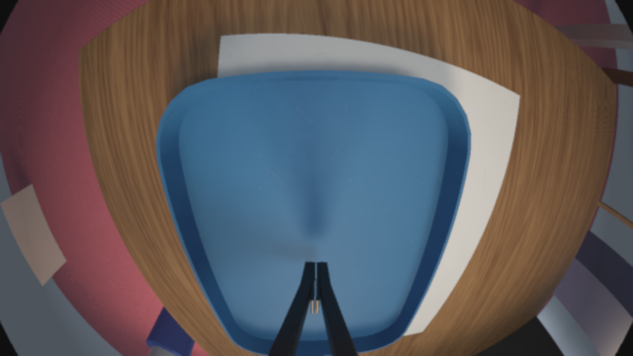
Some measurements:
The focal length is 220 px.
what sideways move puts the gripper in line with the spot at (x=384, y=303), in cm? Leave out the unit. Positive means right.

7.1

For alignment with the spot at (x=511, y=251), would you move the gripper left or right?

right

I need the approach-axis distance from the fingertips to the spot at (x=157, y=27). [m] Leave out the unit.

0.009

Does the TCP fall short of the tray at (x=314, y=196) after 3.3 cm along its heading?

No

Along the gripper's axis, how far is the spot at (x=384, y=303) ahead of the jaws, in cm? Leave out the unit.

2.2

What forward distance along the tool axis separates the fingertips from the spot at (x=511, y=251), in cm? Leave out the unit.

3.6

